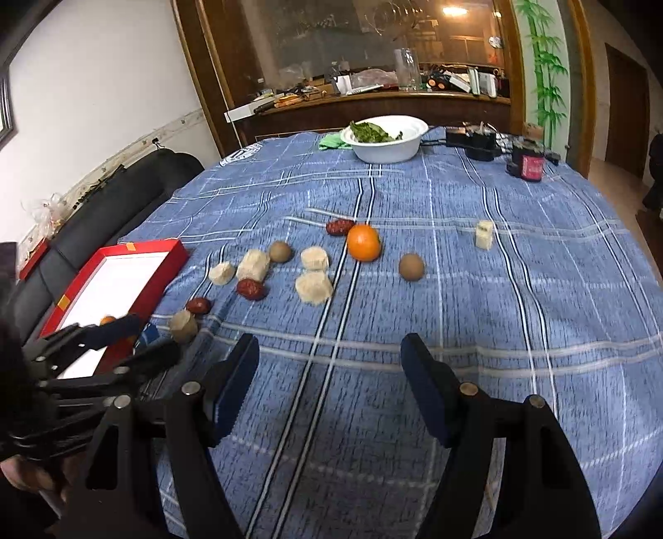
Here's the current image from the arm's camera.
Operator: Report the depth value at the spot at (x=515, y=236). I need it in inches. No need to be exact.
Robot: 8 inches
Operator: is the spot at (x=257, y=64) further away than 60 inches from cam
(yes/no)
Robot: No
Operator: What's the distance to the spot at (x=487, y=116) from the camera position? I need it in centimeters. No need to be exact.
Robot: 49 centimeters
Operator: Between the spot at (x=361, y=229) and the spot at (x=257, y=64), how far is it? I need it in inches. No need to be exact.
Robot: 51 inches
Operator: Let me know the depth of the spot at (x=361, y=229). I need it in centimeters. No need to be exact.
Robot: 20 centimeters
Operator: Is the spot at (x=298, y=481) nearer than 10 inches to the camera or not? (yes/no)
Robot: Yes
